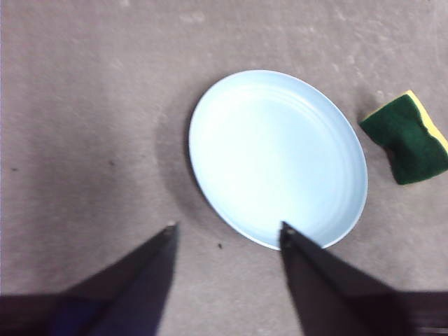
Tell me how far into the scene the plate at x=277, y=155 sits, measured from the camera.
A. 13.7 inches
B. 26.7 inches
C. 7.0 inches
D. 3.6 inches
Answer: A
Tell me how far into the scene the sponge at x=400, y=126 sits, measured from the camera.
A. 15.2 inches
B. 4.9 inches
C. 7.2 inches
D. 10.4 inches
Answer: A
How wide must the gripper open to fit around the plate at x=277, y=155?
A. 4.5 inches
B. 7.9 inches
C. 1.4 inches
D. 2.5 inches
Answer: B
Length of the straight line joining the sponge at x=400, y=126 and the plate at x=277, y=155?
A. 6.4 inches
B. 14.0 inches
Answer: A
